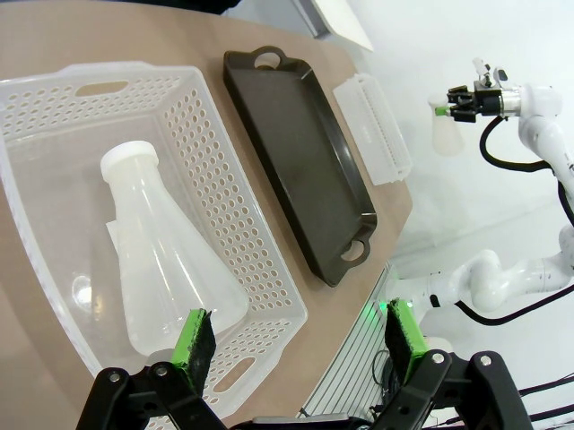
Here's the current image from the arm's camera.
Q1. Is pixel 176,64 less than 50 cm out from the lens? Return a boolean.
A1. True

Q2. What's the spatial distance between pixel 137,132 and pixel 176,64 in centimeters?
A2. 13.1

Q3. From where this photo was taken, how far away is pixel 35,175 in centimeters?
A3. 21.2

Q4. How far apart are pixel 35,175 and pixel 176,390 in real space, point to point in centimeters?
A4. 23.5

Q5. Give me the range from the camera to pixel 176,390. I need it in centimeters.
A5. 8.5

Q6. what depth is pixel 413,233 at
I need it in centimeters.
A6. 180.9

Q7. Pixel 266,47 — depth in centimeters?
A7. 50.0

